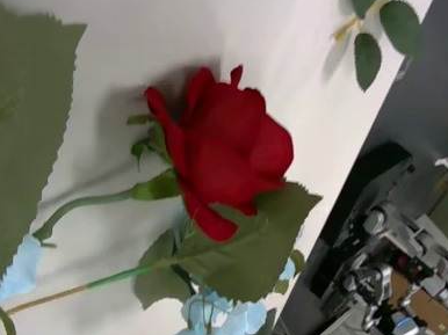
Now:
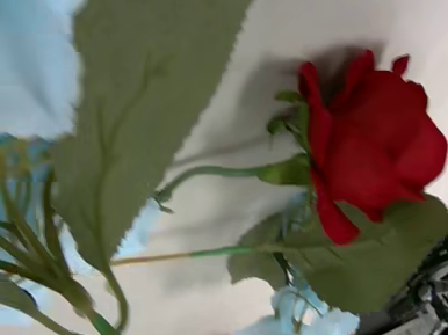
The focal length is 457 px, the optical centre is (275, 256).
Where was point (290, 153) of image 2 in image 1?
[159, 170]
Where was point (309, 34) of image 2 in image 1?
[145, 61]
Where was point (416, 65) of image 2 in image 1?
[251, 73]
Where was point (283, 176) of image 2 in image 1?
[153, 191]
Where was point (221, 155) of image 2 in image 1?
[93, 186]
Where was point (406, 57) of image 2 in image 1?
[240, 67]
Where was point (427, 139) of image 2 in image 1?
[271, 133]
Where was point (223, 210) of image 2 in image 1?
[112, 238]
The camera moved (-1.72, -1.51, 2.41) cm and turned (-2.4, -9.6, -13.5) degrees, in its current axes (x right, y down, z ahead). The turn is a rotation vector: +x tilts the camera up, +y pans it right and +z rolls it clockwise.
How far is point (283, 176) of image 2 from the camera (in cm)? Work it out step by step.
Match in image 1: (153, 191)
Lens distortion: small
Without the rotation = (153, 191) rotated by (2.4, 9.6, 13.5) degrees = (251, 156)
Shift in x = 251 - 283 = -32 px
Pixels from centre = 251 - 275 = -24 px
Depth = (focal length * move right - pixels from centre * move ahead) / shift = (457 * (-1.72) - (-24) * 2.41) / (-32) = (-786.04 - (-57.84)) / (-32) = -728.2 / (-32) = 22.8 cm
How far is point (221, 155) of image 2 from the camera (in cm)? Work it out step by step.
Match in image 1: (93, 186)
Lens distortion: small
Without the rotation = (93, 186) rotated by (2.4, 9.6, 13.5) degrees = (197, 140)
Shift in x = 197 - 221 = -24 px
Pixels from centre = 197 - 275 = -78 px
Depth = (focal length * move right - pixels from centre * move ahead) / shift = (457 * (-1.72) - (-78) * 2.41) / (-24) = (-786.04 - (-187.98)) / (-24) = -598.06 / (-24) = 24.9 cm
